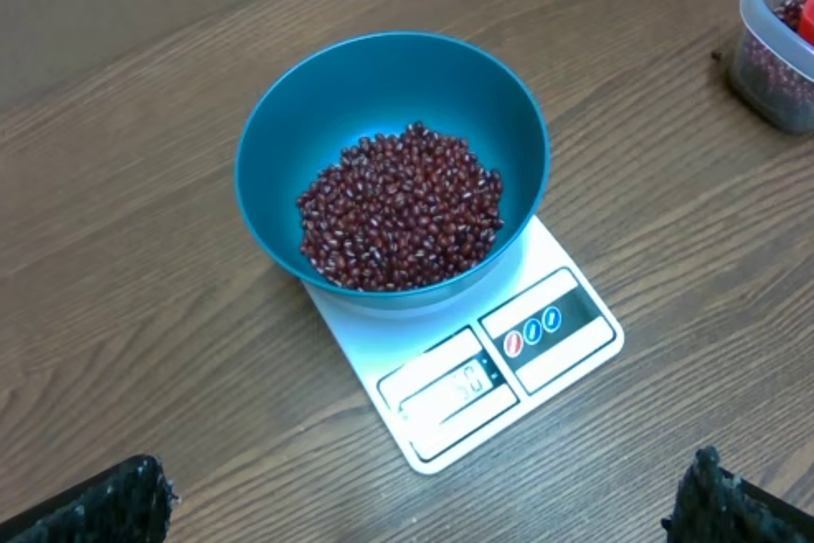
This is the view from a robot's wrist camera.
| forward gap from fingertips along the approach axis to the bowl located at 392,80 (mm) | 293 |
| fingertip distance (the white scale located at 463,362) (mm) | 230 |
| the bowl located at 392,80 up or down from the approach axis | up |
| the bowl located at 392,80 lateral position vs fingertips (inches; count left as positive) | +1 |
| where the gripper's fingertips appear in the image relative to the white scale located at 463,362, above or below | below |
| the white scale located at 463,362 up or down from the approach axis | down |
